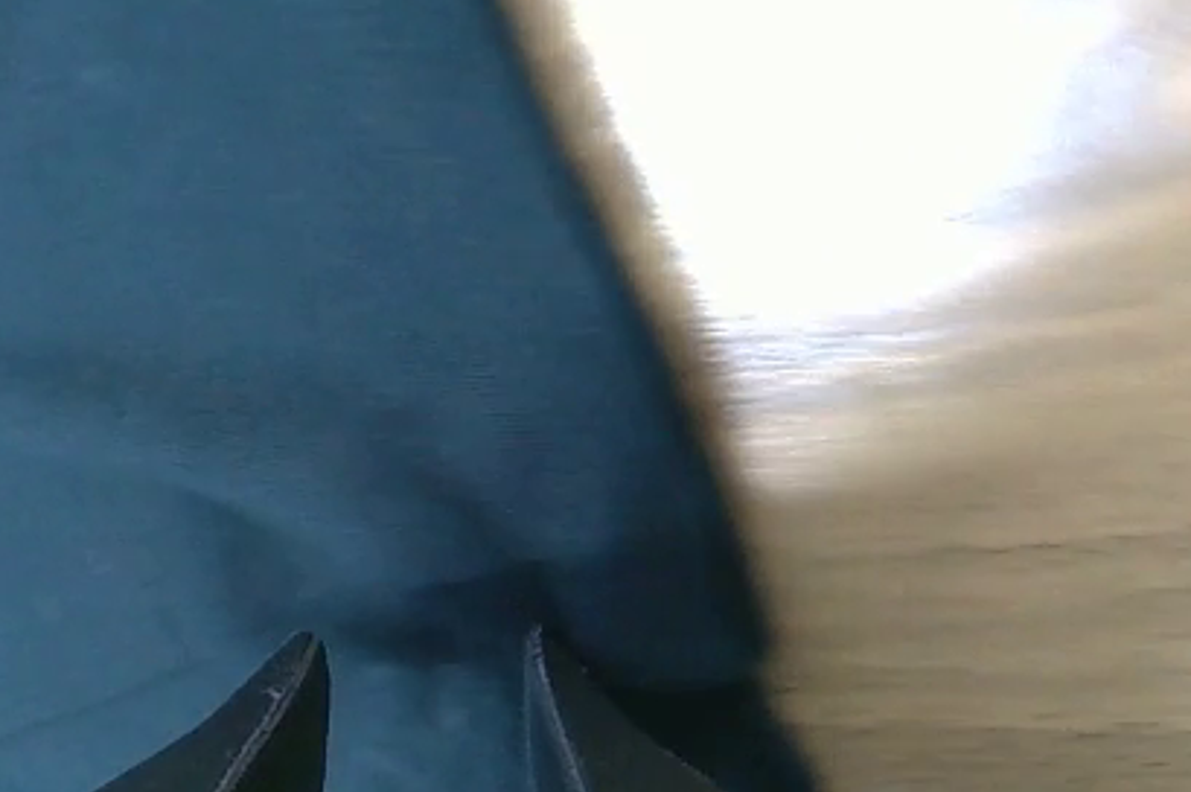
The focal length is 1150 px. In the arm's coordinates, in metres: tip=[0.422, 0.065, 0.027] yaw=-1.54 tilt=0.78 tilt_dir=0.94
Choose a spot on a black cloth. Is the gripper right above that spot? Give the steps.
Black cloth: at (147, 310)
Going straight down, the gripper lands at: (472, 624)
Gap right in the picture ~ -0.059 m
Gap up in the picture ~ 0.036 m
Picture right, in the arm's axes = (cos(yaw), sin(yaw)) = (cos(-1.54), sin(-1.54)) = (0.031, -1.000)
Picture up, in the arm's axes = (-sin(yaw), cos(yaw)) = (1.000, 0.031)
Move = gap right * picture right + gap up * picture up = -0.059 * (0.031, -1.000) + 0.036 * (1.000, 0.031) = (0.034, 0.060) m
New position = tip + move = (0.422, 0.065) + (0.034, 0.060) = (0.456, 0.125) m
Length of the move = sqrt(0.034**2 + 0.060**2) = 0.069 m
Lined up (within 0.02 m)? 0.069 >= 0.02, so no
